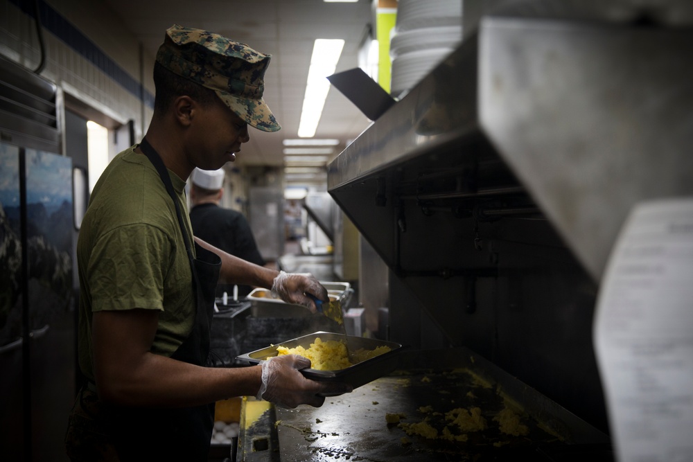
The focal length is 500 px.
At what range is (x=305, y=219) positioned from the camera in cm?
1456

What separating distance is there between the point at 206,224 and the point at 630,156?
149 inches

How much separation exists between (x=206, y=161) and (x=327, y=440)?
3.12 ft

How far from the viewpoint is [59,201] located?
3.12 meters

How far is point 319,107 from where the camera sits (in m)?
7.98

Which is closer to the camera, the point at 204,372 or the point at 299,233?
the point at 204,372

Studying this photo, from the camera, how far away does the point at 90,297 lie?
1.43 meters

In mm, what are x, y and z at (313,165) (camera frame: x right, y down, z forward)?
(-1121, -2243, 16891)

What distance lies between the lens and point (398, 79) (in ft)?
4.15

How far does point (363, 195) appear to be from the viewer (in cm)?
204

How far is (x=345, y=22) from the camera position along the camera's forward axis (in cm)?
460

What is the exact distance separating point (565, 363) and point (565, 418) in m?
0.21

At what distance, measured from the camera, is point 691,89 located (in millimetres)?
463

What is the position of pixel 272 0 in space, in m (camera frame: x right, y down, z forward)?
(-0.62, -1.91, 4.11)

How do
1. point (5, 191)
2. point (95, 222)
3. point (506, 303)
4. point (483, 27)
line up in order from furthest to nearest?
1. point (5, 191)
2. point (506, 303)
3. point (95, 222)
4. point (483, 27)

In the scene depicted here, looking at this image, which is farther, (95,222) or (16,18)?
(16,18)

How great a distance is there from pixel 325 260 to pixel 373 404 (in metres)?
5.83

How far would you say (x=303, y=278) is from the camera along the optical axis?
6.77 feet

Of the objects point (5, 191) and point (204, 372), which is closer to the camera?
point (204, 372)

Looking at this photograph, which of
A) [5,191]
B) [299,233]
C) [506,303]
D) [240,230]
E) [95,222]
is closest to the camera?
[95,222]

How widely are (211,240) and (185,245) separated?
260 centimetres

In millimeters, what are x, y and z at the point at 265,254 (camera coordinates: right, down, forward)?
(-2167, 632, 13305)

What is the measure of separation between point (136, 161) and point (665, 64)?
127cm
